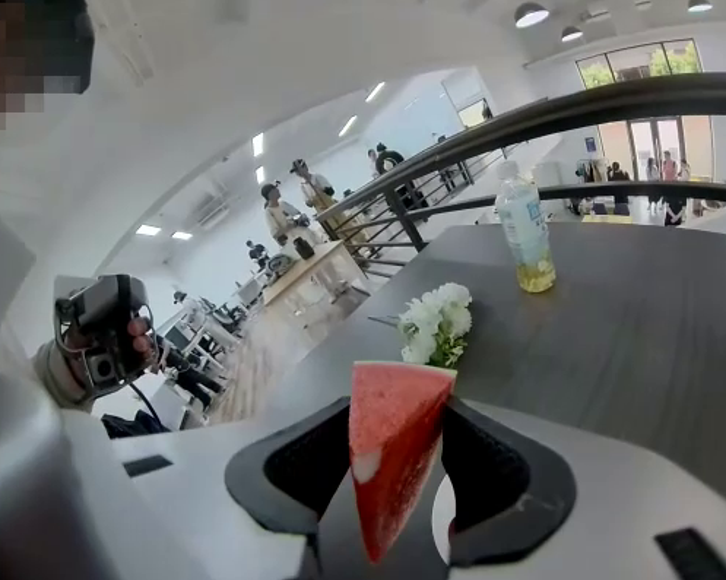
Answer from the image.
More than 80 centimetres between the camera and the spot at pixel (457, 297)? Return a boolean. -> false
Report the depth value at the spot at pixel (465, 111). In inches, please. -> Close to 144.6 inches.
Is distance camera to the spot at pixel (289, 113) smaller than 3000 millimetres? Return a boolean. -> true
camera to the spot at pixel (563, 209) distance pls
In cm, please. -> Looks like 447.2 centimetres.
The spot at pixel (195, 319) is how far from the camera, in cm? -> About 436.0 centimetres from the camera.
